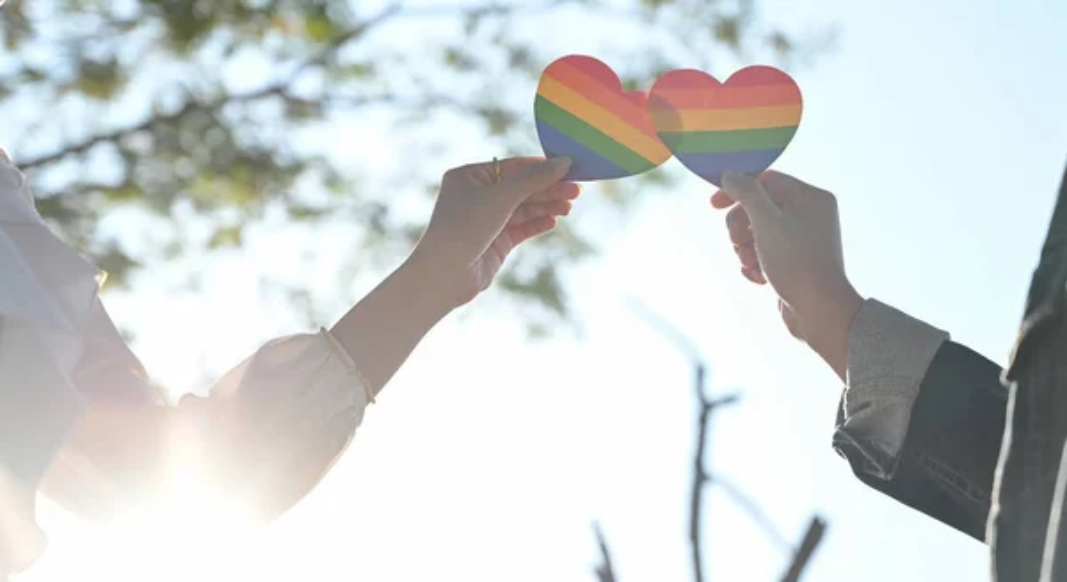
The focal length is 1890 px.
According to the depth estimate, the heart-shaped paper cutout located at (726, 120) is 51 in from the camera.
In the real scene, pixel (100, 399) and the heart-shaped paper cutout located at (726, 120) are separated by 19 in, point to point.
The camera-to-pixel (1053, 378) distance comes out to 28 in.
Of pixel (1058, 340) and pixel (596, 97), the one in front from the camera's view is pixel (1058, 340).
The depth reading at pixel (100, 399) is 40 in.
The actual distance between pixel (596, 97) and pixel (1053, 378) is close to 25 in.
